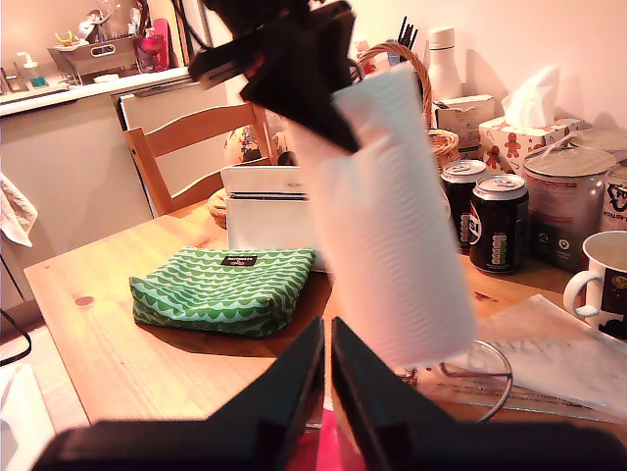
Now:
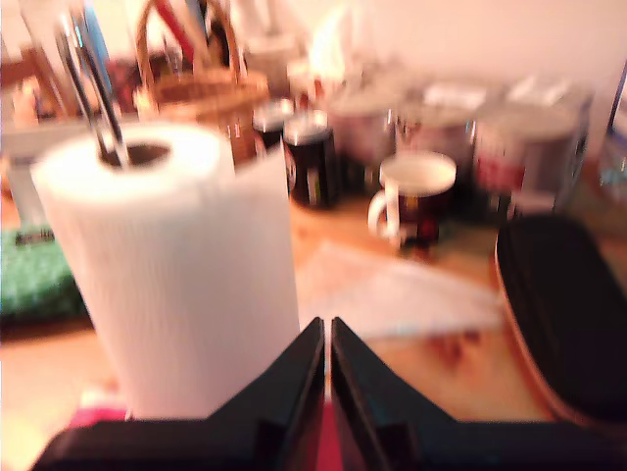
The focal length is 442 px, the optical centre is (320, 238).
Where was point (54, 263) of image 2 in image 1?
[254, 285]
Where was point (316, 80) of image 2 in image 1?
[511, 139]
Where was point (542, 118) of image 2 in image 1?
out of view
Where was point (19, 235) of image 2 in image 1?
[226, 257]
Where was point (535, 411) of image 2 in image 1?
out of view
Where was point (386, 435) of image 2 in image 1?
on the gripper
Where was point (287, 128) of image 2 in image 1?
[478, 185]
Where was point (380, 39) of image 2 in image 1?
[589, 100]
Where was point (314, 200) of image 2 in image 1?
[498, 260]
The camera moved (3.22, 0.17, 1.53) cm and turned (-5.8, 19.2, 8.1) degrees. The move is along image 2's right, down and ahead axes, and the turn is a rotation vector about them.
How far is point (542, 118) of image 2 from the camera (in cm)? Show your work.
Same point in image 1: out of view, so can't triangulate
Depth: about 48.8 cm
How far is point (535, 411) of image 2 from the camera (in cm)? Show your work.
Same point in image 1: out of view, so can't triangulate
Depth: about 33.3 cm
